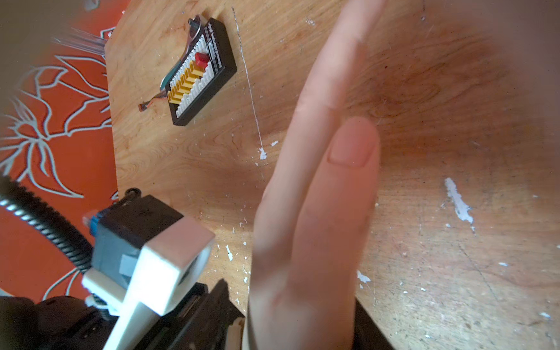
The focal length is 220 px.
**Question:** How far is pixel (258,135) from me, looking through this camera?
a. 106.6 centimeters b. 24.8 centimeters c. 51.5 centimeters
**Answer:** b

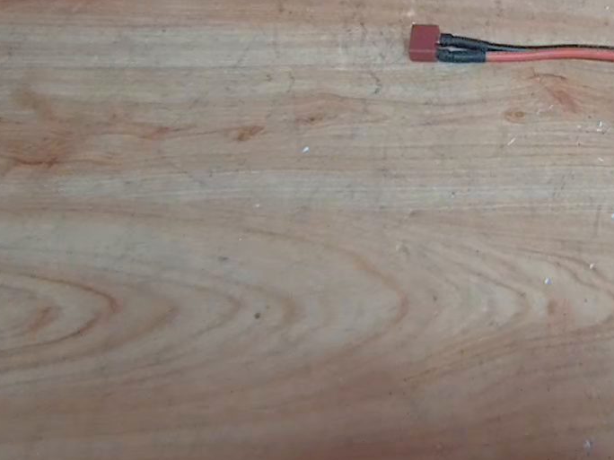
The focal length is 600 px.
**Question:** How far is pixel (15,25) from me, looking through this camera?
a. 30.8 centimeters b. 62.6 centimeters c. 15.2 centimeters d. 7.5 centimeters
**Answer:** a

